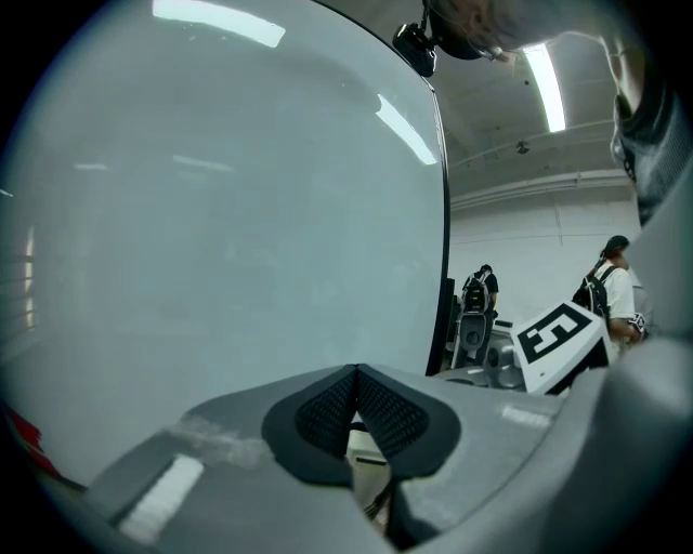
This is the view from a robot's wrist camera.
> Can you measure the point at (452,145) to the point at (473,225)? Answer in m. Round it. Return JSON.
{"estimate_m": 1.50}
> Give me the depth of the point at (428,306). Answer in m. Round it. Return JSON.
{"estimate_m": 0.25}
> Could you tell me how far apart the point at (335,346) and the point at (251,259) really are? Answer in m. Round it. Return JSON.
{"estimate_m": 0.11}
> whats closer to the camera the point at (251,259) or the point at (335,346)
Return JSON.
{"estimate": "point at (251,259)"}
